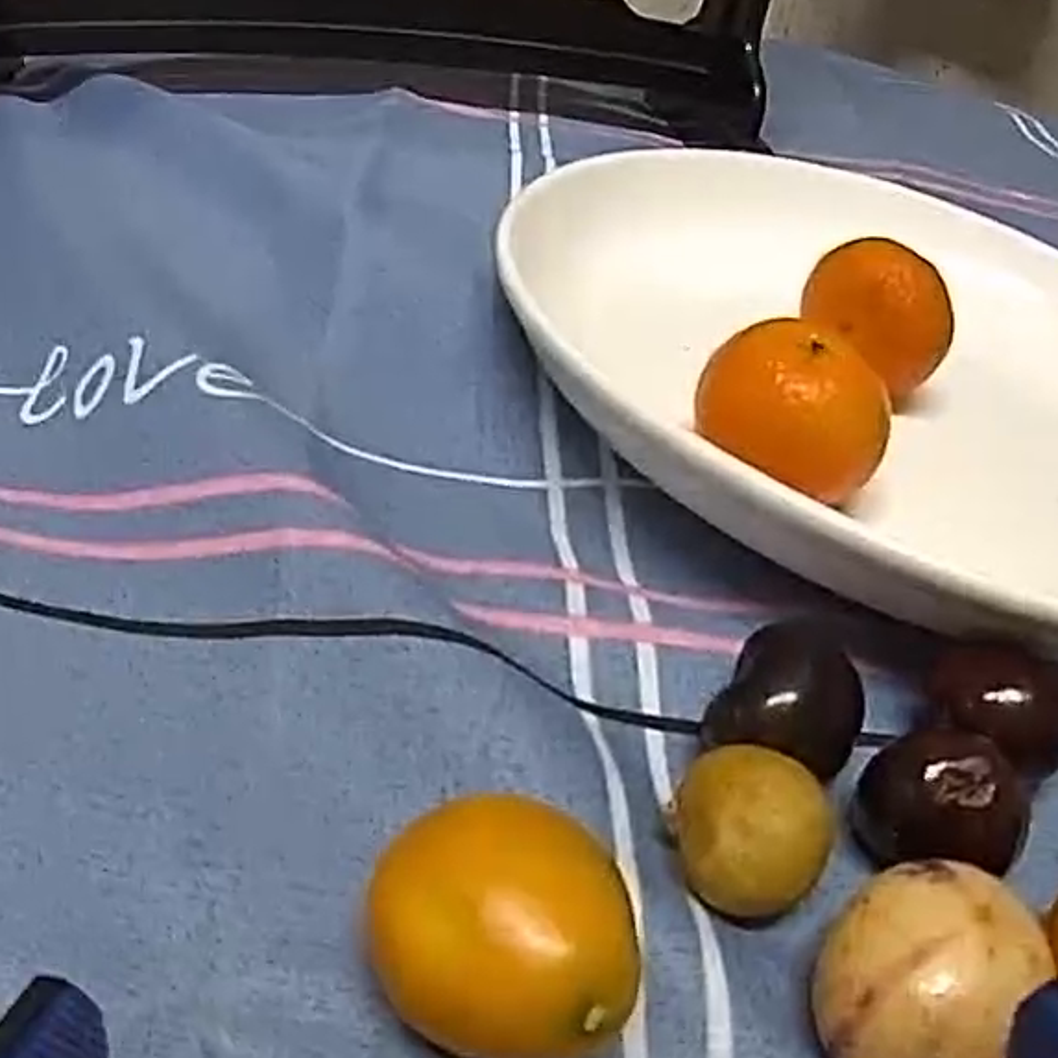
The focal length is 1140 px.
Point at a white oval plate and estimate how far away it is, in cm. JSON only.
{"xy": [647, 281], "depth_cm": 33.2}
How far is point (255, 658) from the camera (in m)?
0.21
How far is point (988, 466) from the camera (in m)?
0.30
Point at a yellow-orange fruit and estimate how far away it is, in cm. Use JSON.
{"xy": [499, 927], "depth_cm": 14.5}
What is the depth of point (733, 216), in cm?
36.5
